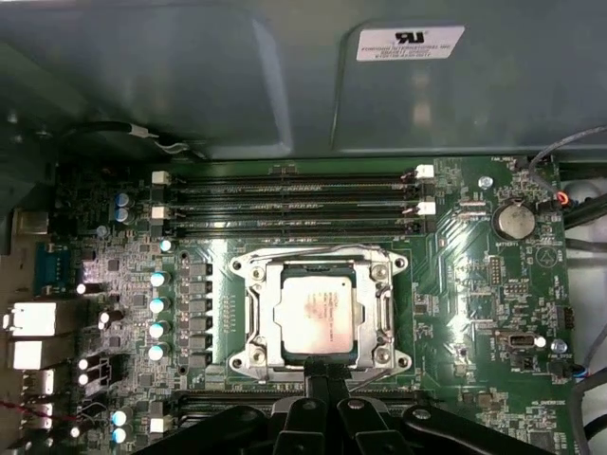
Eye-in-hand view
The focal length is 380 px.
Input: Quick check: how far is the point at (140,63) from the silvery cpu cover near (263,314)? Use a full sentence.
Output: From the point at (140,63) to the silvery cpu cover near (263,314) it is 13.7 centimetres.
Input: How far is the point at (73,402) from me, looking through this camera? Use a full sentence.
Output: Seen from the camera, the point at (73,402) lies at a depth of 21.5 centimetres.
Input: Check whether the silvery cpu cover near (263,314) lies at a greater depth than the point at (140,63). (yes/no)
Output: yes
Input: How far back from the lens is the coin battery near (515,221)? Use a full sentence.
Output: The camera sees the coin battery near (515,221) at a depth of 21.0 centimetres.
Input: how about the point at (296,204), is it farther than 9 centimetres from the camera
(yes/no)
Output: yes
